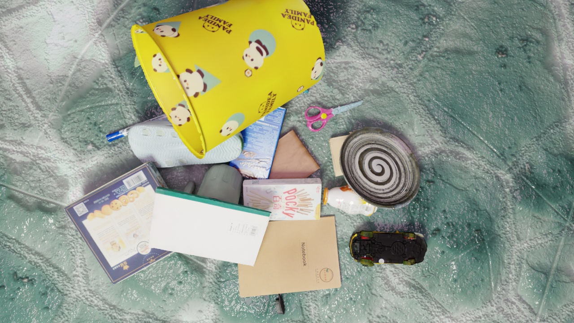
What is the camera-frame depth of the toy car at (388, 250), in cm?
84.3
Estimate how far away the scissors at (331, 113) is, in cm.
87.8
